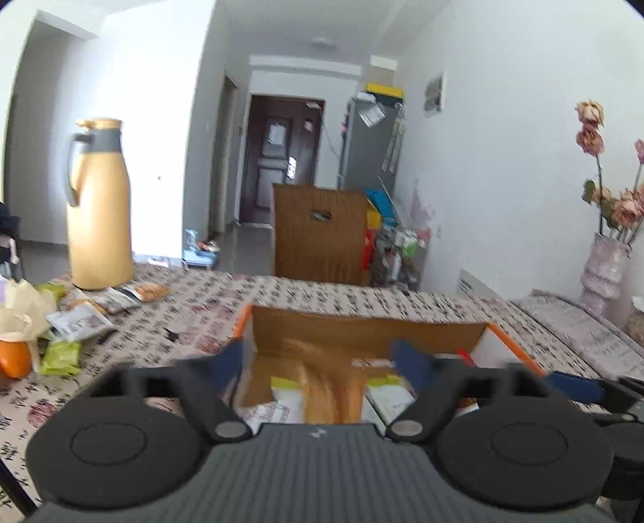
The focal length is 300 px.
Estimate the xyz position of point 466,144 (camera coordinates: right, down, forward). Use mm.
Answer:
(850, -690, 1530)

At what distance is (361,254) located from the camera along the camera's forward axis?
3.939 feet

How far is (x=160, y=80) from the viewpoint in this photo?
6.717 ft

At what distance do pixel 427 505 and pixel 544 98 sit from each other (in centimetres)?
138.2

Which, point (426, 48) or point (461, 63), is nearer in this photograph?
point (461, 63)

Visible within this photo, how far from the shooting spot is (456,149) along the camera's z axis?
65.45 inches

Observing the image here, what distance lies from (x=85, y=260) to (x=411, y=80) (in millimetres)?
3055

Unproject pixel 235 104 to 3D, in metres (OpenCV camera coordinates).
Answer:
(-1.153, -2.097, 3.515)

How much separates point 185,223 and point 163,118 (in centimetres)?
99.5

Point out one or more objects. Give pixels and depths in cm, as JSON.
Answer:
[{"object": "yellow thermos jug", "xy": [99, 204], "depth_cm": 40.4}, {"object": "open cardboard box", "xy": [362, 326], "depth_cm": 35.5}, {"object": "blurred yellow-orange packet", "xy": [330, 386], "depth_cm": 31.0}]

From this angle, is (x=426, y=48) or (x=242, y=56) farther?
(x=242, y=56)

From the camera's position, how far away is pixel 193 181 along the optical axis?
262.9 cm

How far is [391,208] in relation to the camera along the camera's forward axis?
8.380 feet

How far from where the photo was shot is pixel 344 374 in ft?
1.11

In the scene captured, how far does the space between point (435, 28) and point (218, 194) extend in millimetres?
3119

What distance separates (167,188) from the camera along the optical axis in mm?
2365

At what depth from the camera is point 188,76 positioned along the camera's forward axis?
207.9cm

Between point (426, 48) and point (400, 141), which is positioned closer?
point (426, 48)
